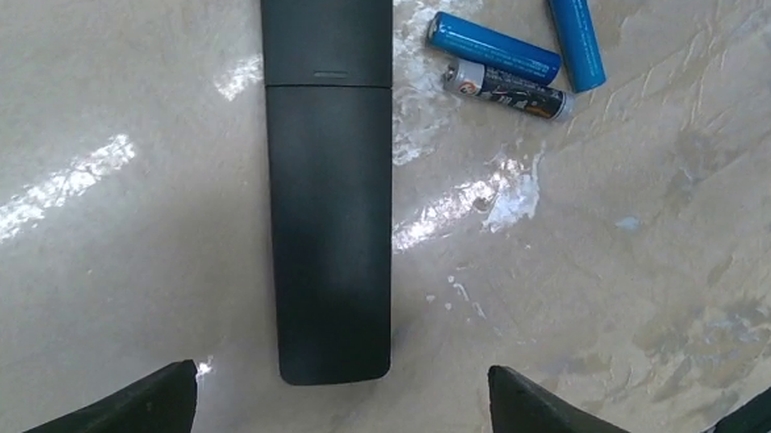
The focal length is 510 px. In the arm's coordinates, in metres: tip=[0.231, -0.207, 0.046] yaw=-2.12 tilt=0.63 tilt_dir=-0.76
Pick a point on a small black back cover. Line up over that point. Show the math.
Small black back cover: pixel (326, 19)
Where the gripper would land: (333, 349)
Offset right in the picture: about -0.001 m
Offset up in the picture: about 0.099 m
Picture right, in the arm's axes = (cos(yaw), sin(yaw)) = (cos(-2.12), sin(-2.12)) = (-0.522, -0.853)
Picture up, in the arm's axes = (-sin(yaw), cos(yaw)) = (0.853, -0.522)
Move = offset right * picture right + offset up * picture up = -0.001 * (-0.522, -0.853) + 0.099 * (0.853, -0.522) = (0.085, -0.051) m
New position = tip + move = (0.231, -0.207) + (0.085, -0.051) = (0.316, -0.258) m
Length of the move = sqrt(0.085^2 + (-0.051)^2) = 0.099 m
Already lined up (within 0.02 m)? 0.099 >= 0.02, so no
